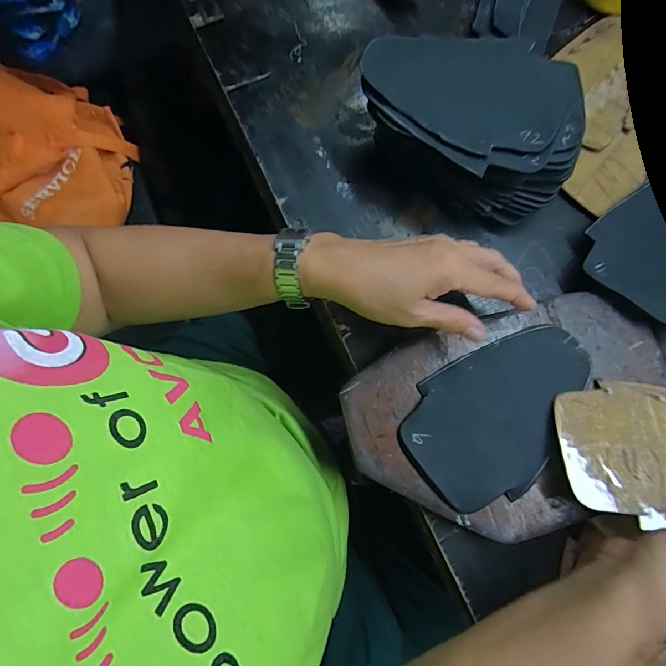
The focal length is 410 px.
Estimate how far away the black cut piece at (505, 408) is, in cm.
32.7
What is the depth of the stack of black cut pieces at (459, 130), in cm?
35.4
